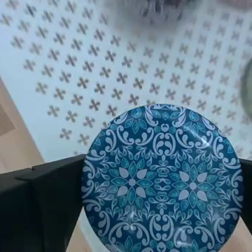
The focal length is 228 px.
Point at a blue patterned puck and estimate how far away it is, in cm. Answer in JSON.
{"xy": [161, 165], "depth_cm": 8.9}
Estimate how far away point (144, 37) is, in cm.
15.4
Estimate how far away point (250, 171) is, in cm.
8.9
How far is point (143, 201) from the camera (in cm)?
8.8
